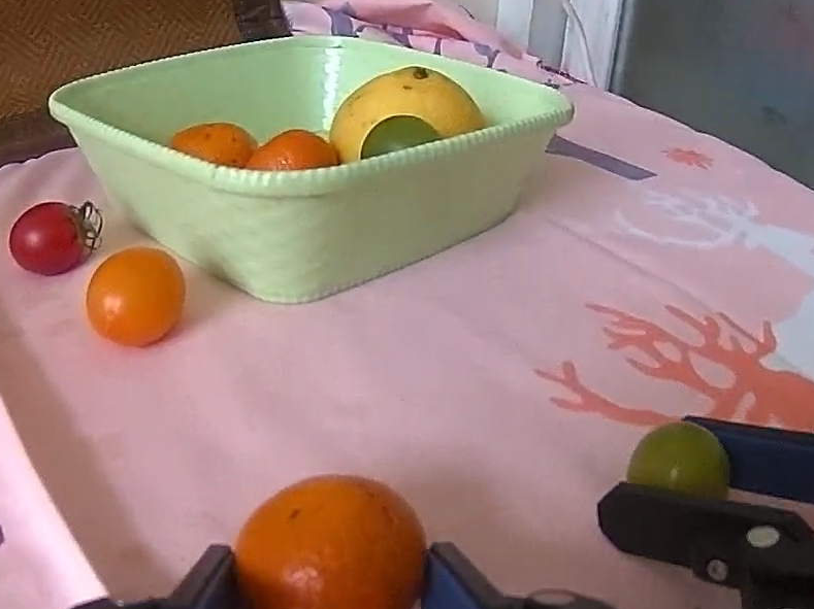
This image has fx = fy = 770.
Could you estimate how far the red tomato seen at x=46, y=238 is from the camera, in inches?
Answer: It's 10.2 in away.
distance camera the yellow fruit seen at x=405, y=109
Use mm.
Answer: 270 mm from the camera.
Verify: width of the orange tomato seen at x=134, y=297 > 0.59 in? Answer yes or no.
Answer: Yes.
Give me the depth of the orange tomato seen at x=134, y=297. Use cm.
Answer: Approximately 22.5 cm.
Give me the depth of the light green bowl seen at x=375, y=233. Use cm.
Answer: 24.9 cm, roughly.
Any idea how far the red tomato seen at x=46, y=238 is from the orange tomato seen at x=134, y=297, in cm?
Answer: My estimate is 6.3 cm.
